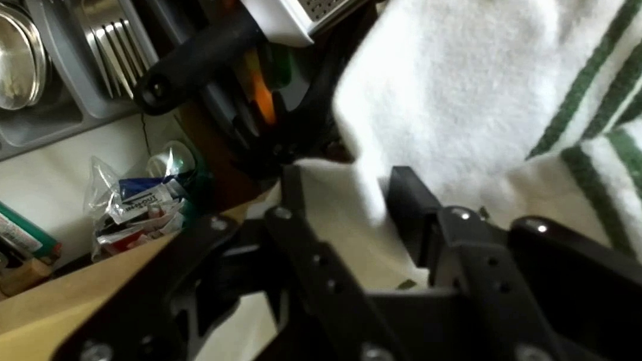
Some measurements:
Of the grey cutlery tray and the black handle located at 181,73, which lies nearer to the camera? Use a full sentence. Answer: In this photo, of the grey cutlery tray and the black handle located at 181,73, the one closer to the camera is the black handle.
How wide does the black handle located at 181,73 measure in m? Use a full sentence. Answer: The breadth of the black handle located at 181,73 is about 0.029 meters.
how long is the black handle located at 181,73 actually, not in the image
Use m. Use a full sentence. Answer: The longest side of the black handle located at 181,73 is approximately 0.090 meters.
